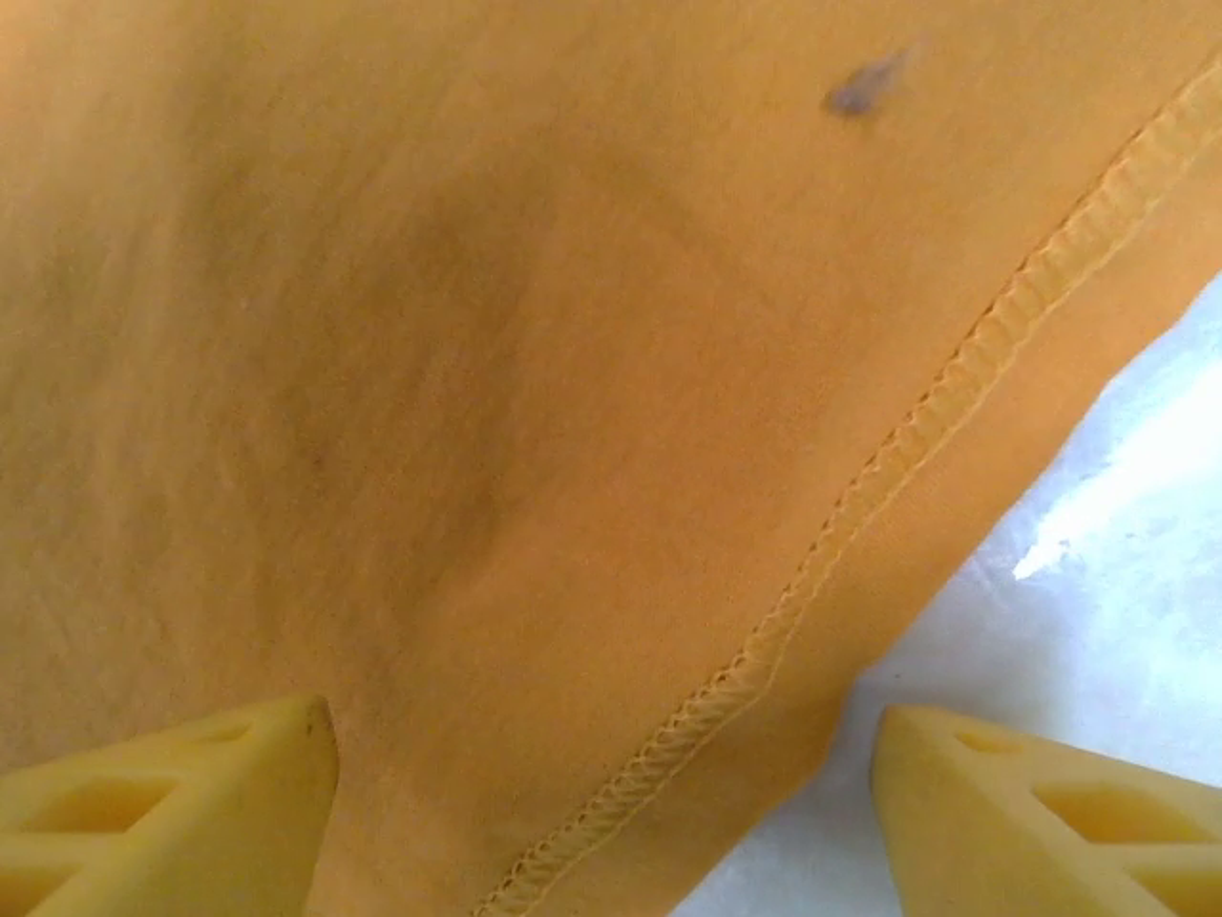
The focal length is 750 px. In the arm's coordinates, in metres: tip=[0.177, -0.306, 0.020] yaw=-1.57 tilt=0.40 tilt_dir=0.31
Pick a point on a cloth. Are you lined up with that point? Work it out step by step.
Cloth: pixel (516, 381)
Where the gripper would land: (604, 739)
Gap right in the image ≈ -0.011 m
Gap up in the image ≈ 0.044 m
Image right, in the arm's axes = (cos(yaw), sin(yaw)) = (cos(-1.57), sin(-1.57)) = (0.001, -1.000)
Image up, in the arm's axes = (-sin(yaw), cos(yaw)) = (1.000, 0.001)
Move = gap right × image right + gap up × image up = -0.011 × (0.001, -1.000) + 0.044 × (1.000, 0.001) = (0.044, 0.011) m
Target = tip + move = (0.177, -0.306) + (0.044, 0.011) = (0.221, -0.295) m
Length of the move = √(0.044² + 0.011²) = 0.045 m
Lined up (within 0.02 m)? 0.045 ≥ 0.02, so no
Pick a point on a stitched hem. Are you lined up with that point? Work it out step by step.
Stitched hem: pixel (1177, 134)
Where the gripper would land: (604, 739)
Gap right in the image ≈ 0.059 m
Gap up in the image ≈ 0.069 m
Image right, in the arm's axes = (cos(yaw), sin(yaw)) = (cos(-1.57), sin(-1.57)) = (0.001, -1.000)
Image up, in the arm's axes = (-sin(yaw), cos(yaw)) = (1.000, 0.001)
Move = gap right × image right + gap up × image up = 0.059 × (0.001, -1.000) + 0.069 × (1.000, 0.001) = (0.069, -0.059) m
Target = tip + move = (0.177, -0.306) + (0.069, -0.059) = (0.246, -0.365) m
Length of the move = √(0.069² + (-0.059)²) = 0.091 m
Lined up (within 0.02 m)? 0.091 ≥ 0.02, so no
